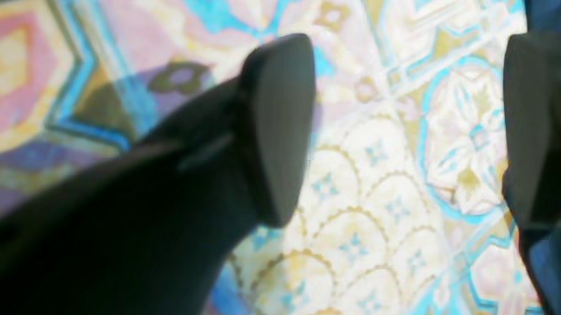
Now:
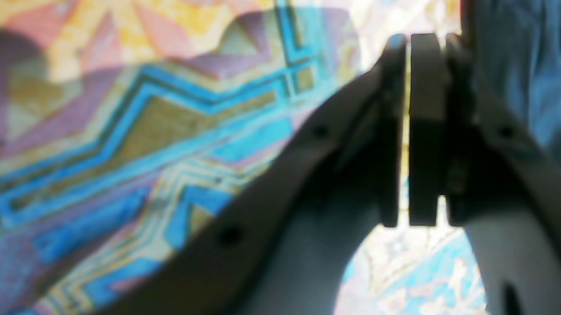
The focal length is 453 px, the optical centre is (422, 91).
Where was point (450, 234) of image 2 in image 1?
out of view
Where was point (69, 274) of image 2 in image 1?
out of view
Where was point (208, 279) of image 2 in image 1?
on the gripper
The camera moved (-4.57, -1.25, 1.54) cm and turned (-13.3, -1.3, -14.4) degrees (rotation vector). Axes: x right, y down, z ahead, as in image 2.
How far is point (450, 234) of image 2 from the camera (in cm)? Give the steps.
Same point in image 1: out of view, so can't triangulate
Depth: about 19.1 cm
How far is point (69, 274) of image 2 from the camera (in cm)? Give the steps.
Same point in image 1: out of view, so can't triangulate
Depth: about 10.2 cm
